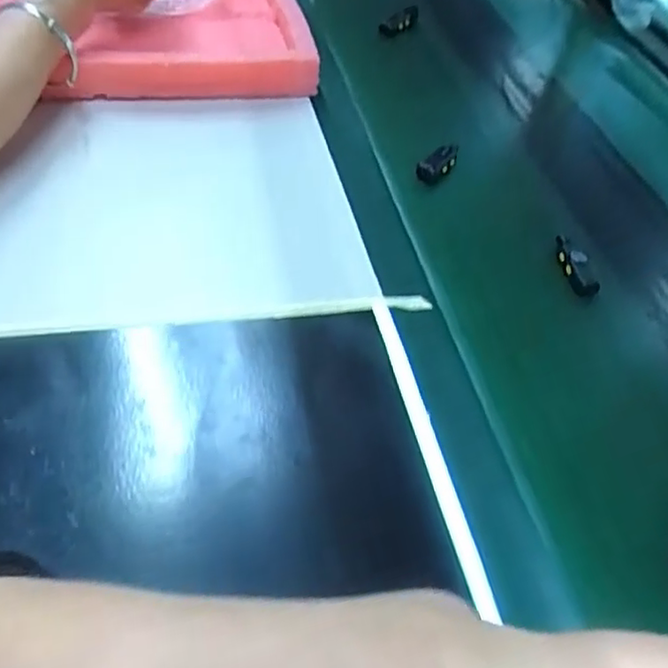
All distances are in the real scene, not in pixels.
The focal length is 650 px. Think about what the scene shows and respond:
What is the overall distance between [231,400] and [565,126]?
0.85 m

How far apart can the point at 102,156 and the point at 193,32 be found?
0.678 ft

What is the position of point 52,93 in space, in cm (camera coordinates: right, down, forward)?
(-22.1, -18.9, 50.8)

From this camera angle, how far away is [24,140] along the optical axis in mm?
509

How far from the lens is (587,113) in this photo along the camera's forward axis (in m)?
0.98

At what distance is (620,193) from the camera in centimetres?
108.5

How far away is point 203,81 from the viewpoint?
0.54m

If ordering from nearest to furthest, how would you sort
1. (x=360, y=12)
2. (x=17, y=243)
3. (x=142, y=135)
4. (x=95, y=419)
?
(x=95, y=419) < (x=17, y=243) < (x=142, y=135) < (x=360, y=12)

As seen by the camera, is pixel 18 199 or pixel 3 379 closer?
pixel 3 379

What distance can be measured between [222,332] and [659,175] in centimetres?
94.5

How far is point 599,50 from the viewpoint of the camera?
912 millimetres

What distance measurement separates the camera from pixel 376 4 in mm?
868

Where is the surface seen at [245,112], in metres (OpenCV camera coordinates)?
(-0.074, -0.185, 0.539)

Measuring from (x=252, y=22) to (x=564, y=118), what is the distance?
0.56 meters

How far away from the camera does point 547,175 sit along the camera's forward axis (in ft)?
3.49

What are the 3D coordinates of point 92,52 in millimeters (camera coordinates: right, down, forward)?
(-197, -229, 526)

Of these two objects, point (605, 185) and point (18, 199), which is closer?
point (18, 199)

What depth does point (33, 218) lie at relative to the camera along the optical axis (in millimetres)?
434

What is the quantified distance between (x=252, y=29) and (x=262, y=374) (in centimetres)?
43.1

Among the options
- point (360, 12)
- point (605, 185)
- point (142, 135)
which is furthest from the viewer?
point (605, 185)

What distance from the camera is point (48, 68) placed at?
1.550ft

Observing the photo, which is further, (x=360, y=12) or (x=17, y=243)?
(x=360, y=12)

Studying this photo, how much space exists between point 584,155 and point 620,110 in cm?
8.5
